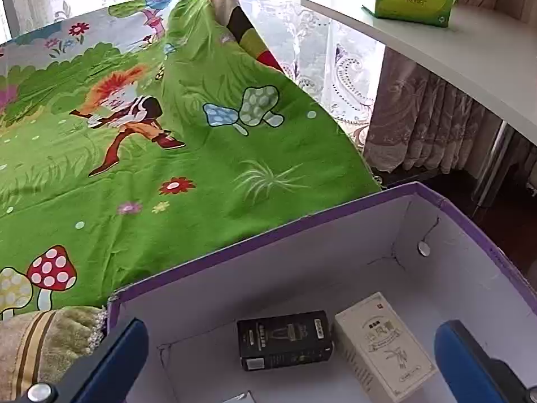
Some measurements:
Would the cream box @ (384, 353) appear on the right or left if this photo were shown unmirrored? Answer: Right.
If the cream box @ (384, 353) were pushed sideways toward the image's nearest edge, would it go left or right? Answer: Right.
